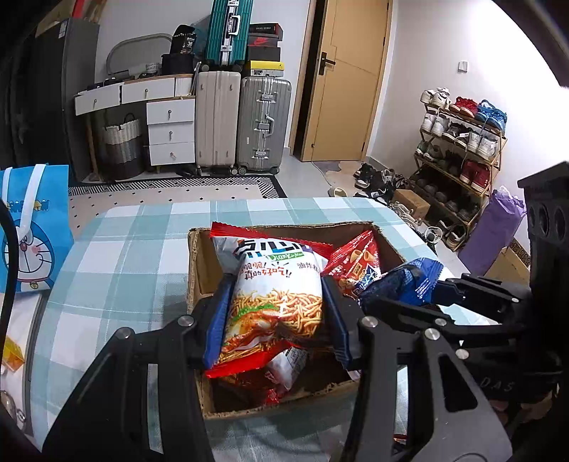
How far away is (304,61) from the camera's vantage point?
5.917 ft

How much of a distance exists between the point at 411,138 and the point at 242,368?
8.298 ft

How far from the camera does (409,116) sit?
1.88 metres

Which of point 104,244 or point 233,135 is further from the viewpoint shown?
point 233,135

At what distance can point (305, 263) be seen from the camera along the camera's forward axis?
133 mm

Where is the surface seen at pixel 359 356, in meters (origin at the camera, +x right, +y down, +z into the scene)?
(0.029, 0.048, 0.064)

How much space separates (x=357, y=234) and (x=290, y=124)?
2.23 meters

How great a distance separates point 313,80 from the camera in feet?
5.96

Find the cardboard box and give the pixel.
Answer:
[199, 263]

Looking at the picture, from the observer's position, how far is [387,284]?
0.484ft

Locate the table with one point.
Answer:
[135,256]

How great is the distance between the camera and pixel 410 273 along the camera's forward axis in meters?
0.14

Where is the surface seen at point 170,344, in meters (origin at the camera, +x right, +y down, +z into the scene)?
(-0.043, 0.048, 0.069)

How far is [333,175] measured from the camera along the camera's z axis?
210.5 centimetres

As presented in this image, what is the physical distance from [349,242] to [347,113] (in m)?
2.37

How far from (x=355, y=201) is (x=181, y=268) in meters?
0.47

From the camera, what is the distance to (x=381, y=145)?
94.62 inches

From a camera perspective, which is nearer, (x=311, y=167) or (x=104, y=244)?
(x=104, y=244)

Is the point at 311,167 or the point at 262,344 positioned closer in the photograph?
the point at 262,344
